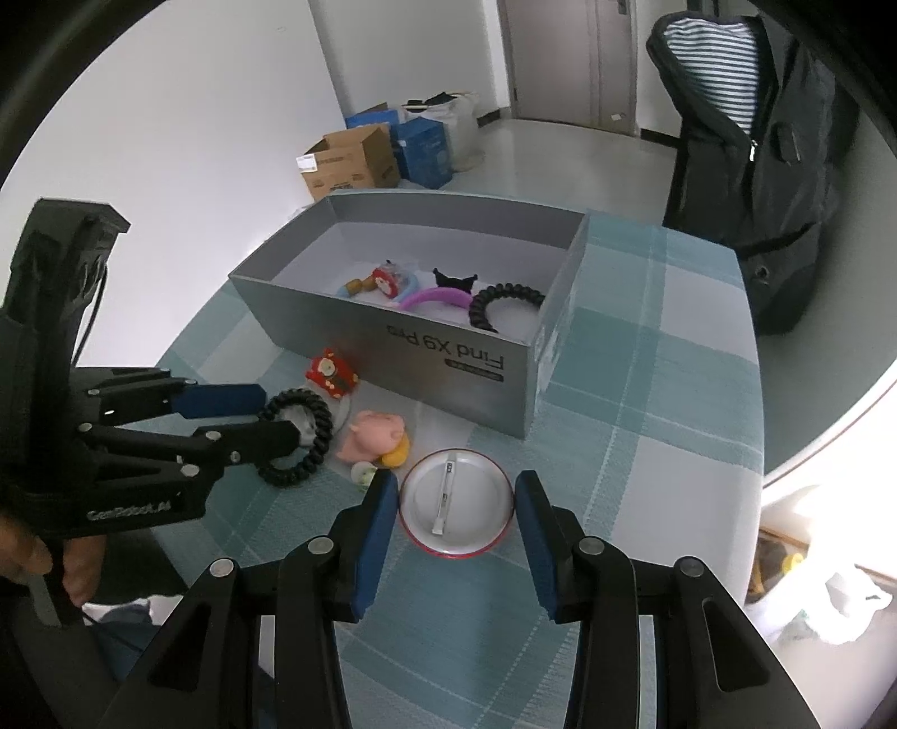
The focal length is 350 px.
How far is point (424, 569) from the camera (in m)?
0.124
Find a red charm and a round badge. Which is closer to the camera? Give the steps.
Red charm: pixel (331, 373), depth ≈ 16.5 cm
Round badge: pixel (456, 497), depth ≈ 12.0 cm
Compare the depths: 12.0 < 16.5
Answer: round badge
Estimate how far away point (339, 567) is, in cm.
7.0
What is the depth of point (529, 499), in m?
0.099
